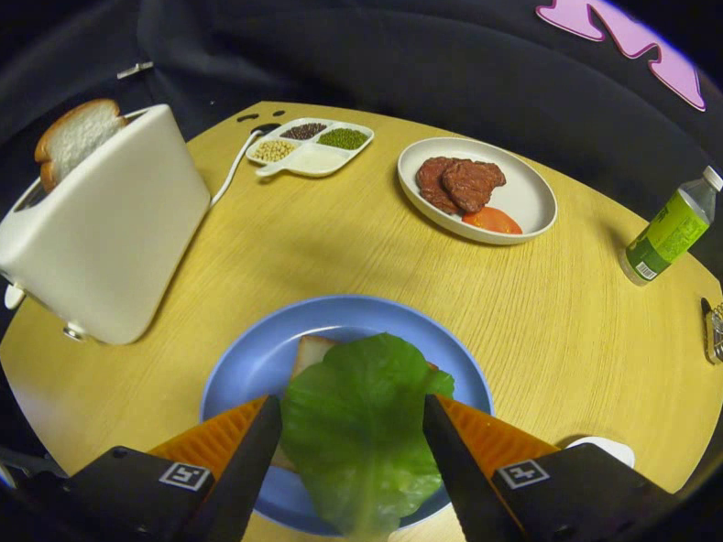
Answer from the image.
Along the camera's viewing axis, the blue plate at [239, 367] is 19.2 centimetres out.
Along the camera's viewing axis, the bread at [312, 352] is 19.7 centimetres out.
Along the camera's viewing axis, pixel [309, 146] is 37.4 centimetres out.
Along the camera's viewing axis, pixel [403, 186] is 31.5 centimetres out.
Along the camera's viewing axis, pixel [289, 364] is 20.4 centimetres out.
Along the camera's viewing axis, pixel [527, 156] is 45.2 centimetres out.
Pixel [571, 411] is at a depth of 18.9 centimetres.
